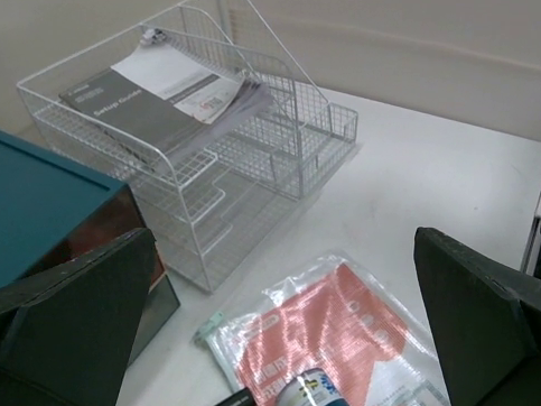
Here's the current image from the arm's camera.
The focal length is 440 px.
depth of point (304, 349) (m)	0.551
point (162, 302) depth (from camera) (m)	0.575
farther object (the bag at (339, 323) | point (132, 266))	bag at (339, 323)
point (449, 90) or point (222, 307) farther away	point (449, 90)
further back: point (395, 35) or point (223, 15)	point (223, 15)
